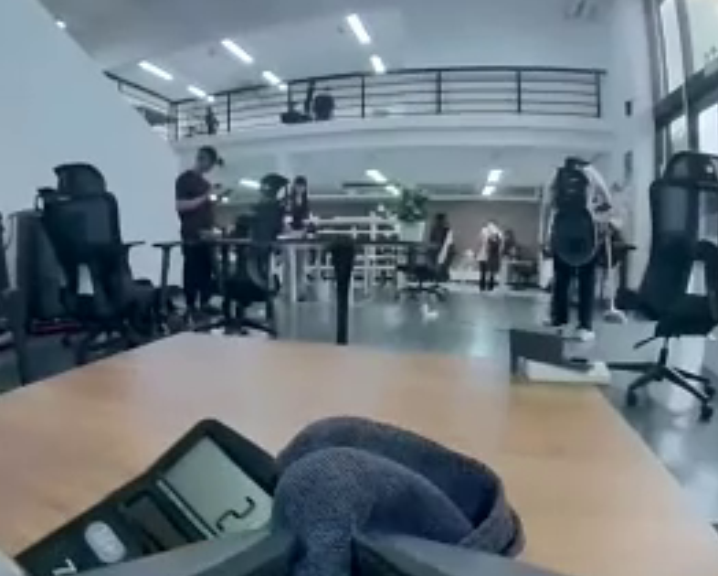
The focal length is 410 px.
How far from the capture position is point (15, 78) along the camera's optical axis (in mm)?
2773

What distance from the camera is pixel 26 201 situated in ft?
9.772

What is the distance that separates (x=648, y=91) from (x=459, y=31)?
2944mm

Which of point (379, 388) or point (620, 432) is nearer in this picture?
point (620, 432)

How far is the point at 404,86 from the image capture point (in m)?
6.405

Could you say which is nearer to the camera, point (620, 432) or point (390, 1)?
point (620, 432)

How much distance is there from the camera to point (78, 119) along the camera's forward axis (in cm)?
364.7

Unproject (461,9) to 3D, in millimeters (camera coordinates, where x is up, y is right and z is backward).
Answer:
(4292, 1605, -5793)

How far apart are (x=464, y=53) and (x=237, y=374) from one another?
275.50 inches

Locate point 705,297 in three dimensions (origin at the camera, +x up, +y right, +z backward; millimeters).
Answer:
(-8, 1608, -1631)

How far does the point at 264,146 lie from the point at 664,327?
6.351 m

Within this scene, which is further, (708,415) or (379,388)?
(708,415)

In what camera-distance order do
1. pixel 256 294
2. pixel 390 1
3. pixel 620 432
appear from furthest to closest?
pixel 390 1 → pixel 256 294 → pixel 620 432

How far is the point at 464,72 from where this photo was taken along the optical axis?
6.272m

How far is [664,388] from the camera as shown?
81.63 inches

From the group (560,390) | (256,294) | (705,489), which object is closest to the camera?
(560,390)

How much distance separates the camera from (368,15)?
5968mm

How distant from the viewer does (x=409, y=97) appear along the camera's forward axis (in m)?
6.437

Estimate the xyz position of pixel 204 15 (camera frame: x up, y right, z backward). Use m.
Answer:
(4.319, -2.330, -5.693)

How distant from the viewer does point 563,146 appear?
589.6 cm

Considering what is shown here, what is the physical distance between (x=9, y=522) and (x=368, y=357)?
2.323 feet

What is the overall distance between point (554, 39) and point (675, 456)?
6582 millimetres

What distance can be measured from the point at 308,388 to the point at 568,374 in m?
0.484
